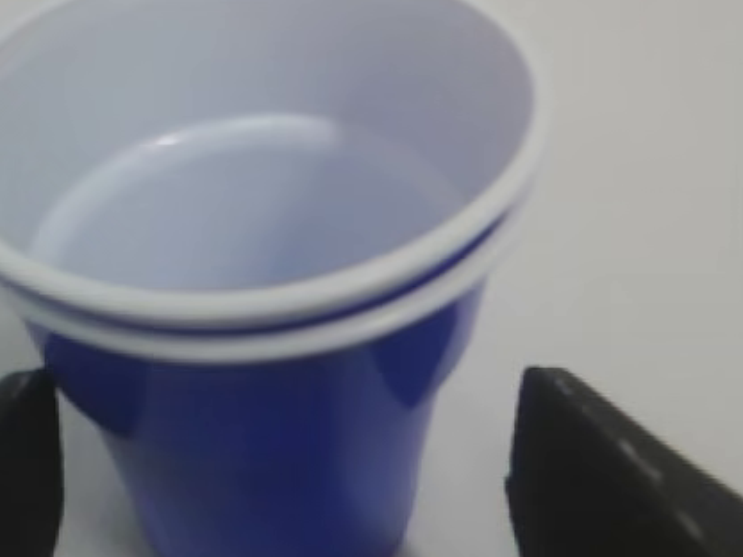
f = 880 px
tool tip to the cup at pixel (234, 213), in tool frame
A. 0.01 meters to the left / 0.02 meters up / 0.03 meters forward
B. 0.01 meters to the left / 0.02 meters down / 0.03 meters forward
A. 0.01 meters to the left / 0.02 meters up / 0.03 meters forward
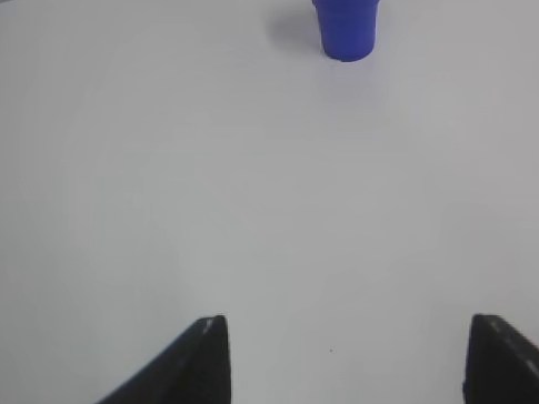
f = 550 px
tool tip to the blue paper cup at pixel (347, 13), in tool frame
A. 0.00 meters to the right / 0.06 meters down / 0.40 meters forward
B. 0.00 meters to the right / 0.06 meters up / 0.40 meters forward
B. 0.00 meters to the right / 0.06 meters up / 0.40 meters forward
